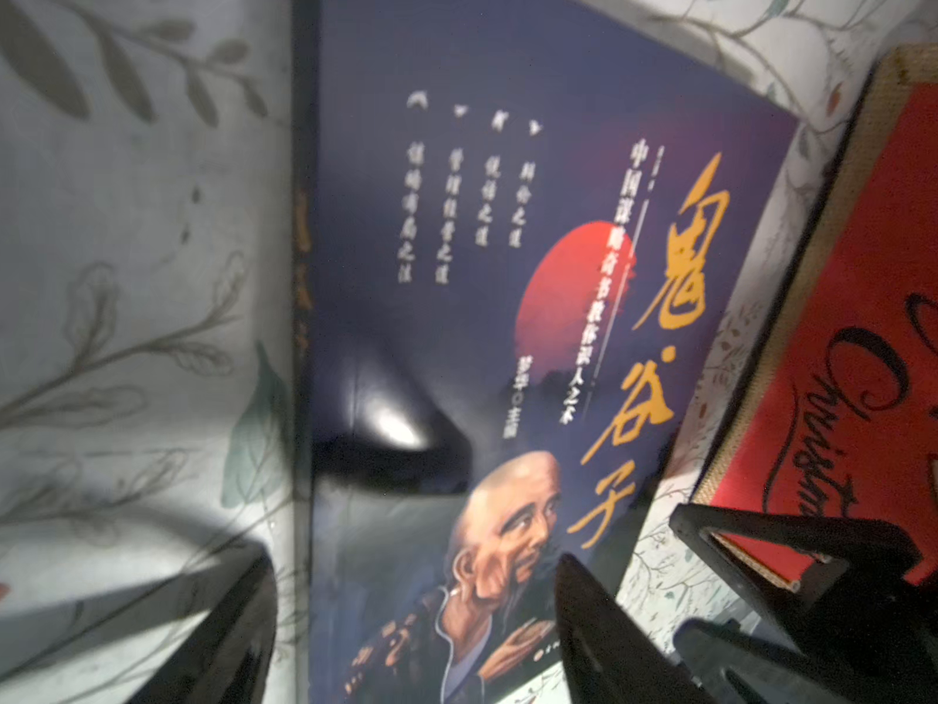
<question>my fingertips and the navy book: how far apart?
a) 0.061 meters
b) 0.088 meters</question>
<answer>b</answer>
